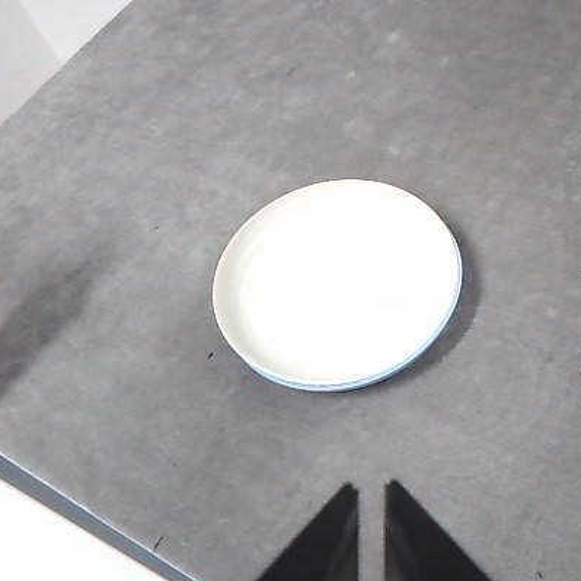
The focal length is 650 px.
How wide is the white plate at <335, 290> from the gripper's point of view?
0.197 meters

